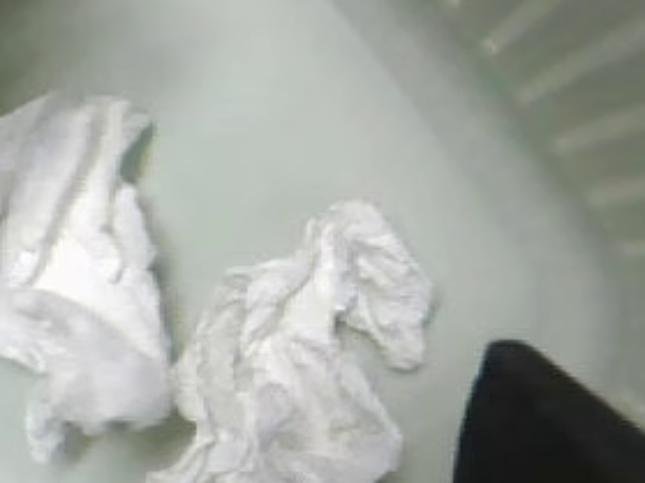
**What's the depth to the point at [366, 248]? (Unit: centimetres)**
25.2

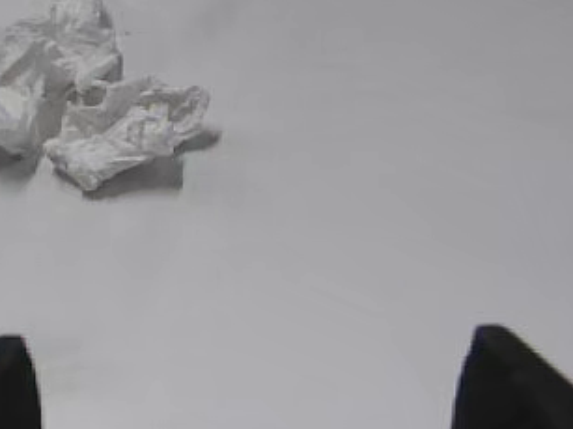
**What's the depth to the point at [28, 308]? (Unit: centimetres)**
36.5

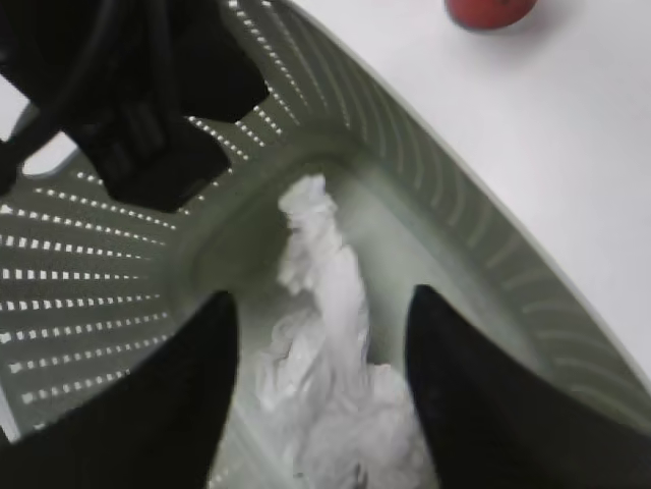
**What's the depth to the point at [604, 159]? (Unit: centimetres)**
24.2

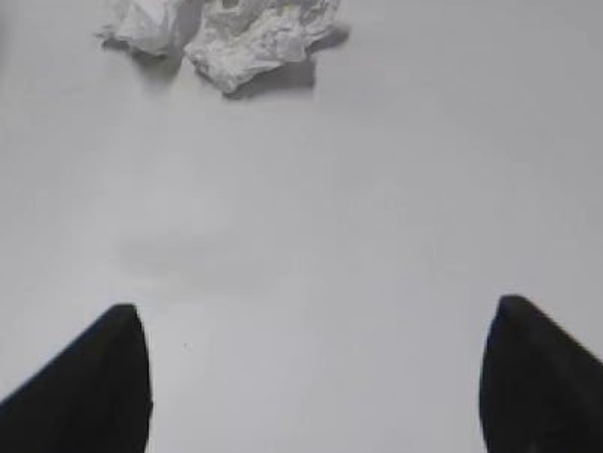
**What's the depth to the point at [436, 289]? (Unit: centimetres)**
31.6

